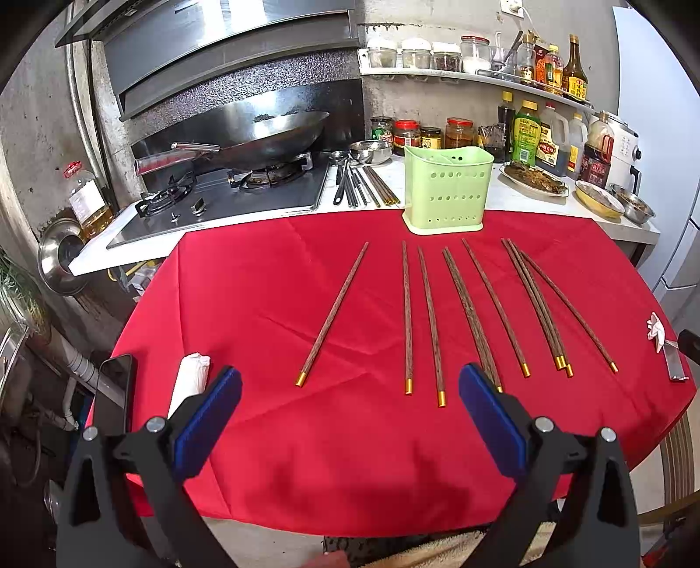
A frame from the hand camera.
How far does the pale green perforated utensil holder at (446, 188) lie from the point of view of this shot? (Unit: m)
0.377 metres.
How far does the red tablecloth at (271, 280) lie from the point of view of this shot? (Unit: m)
0.389 metres.
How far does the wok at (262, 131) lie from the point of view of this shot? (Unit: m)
0.698 metres.
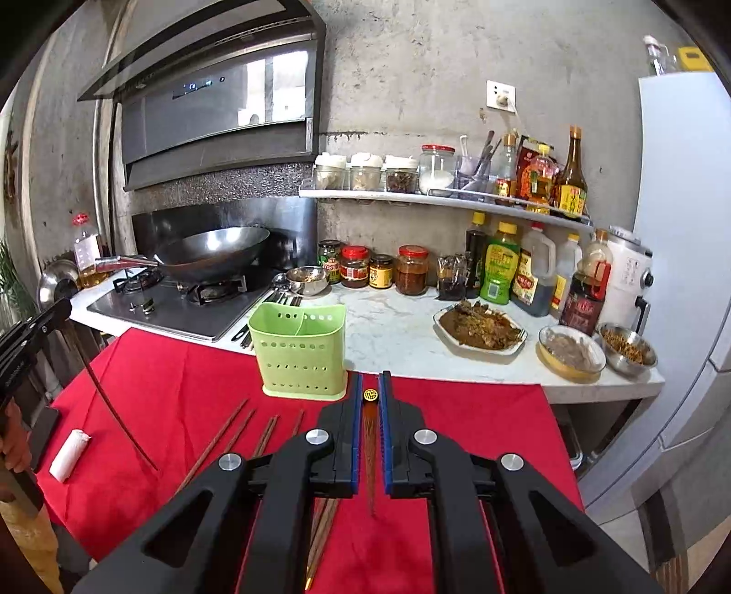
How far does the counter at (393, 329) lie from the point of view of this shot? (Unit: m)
0.649 metres.
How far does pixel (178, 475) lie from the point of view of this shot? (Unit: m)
0.276 metres.
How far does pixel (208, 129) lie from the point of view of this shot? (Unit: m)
0.659 metres.
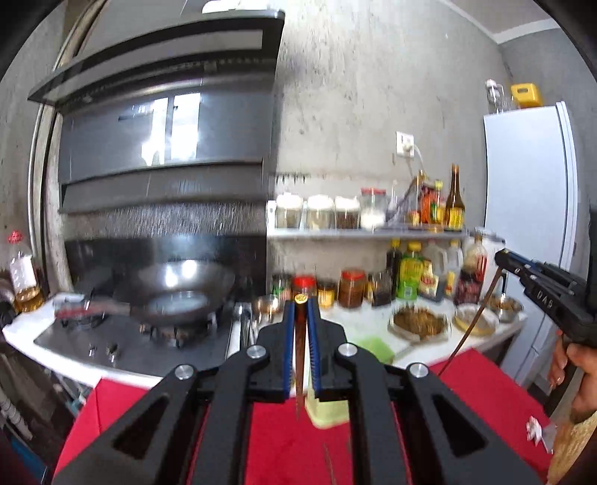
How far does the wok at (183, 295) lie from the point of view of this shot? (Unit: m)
0.667 metres.
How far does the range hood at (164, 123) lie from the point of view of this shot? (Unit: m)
0.565 metres.
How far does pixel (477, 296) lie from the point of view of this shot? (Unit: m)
0.696 metres.
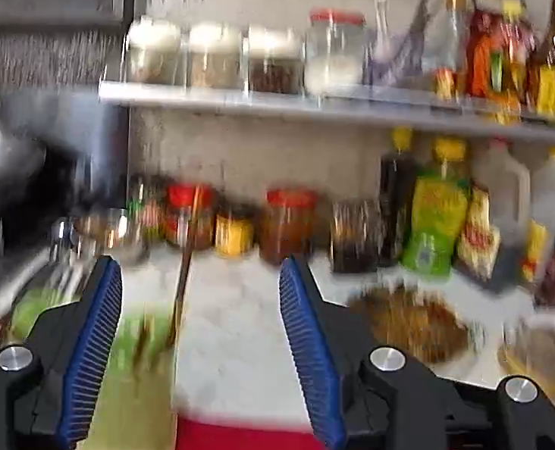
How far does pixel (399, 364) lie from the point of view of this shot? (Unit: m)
0.082 metres.
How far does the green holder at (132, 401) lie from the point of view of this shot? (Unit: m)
0.358 metres.
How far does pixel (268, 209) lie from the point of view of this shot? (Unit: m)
0.781 metres.
